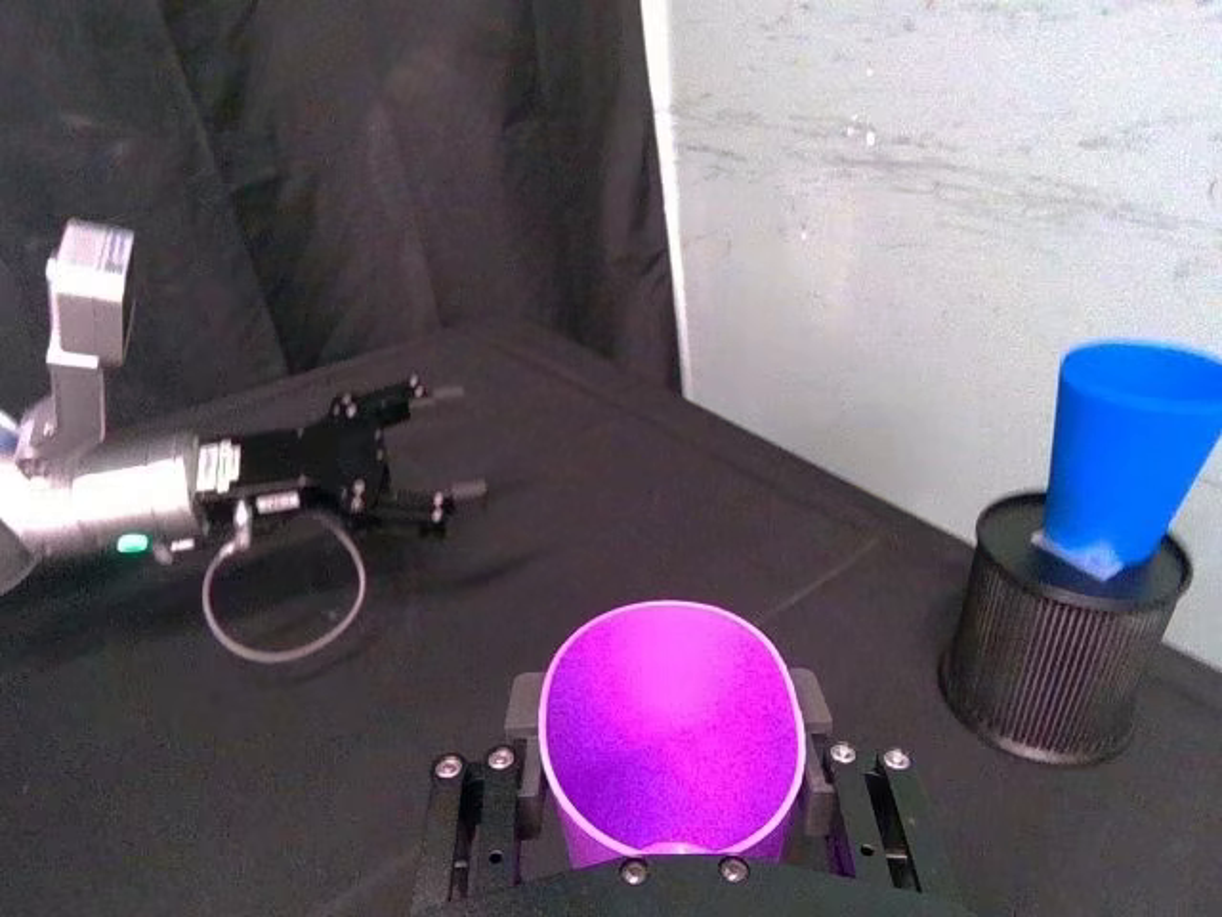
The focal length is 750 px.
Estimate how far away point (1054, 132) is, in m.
0.596
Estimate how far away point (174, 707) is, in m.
0.421
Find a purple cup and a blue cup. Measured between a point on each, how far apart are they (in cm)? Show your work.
Purple cup: pixel (673, 734), depth ≈ 17.0 cm
Blue cup: pixel (1138, 405), depth ≈ 27.7 cm
Gap across the image ≈ 20.0 cm
Depth gap = 27.7 - 17.0 = 10.7 cm
Straight-line distance = sqrt(gap across the image^2 + depth gap^2) = sqrt(20.0^2 + 10.7^2) = 22.7 cm
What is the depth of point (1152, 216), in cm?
56.0
